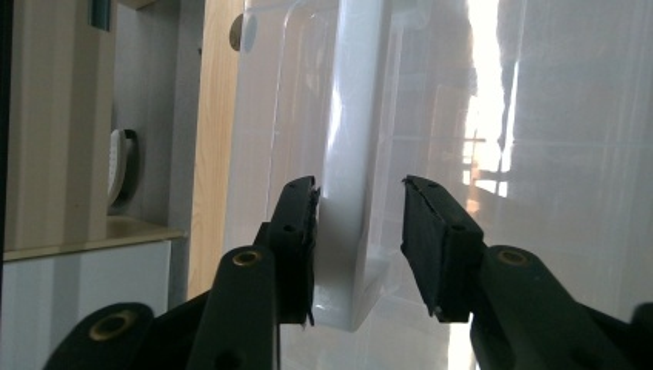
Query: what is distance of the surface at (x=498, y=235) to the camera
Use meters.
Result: 0.258 meters
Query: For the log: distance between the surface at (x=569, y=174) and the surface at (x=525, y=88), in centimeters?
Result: 7.0 centimeters
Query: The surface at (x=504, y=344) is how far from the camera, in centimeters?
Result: 5.7 centimeters
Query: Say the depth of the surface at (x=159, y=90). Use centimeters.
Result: 163.1 centimeters
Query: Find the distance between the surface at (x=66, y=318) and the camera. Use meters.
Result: 1.158 meters
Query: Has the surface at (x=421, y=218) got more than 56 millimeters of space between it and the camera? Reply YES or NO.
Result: YES
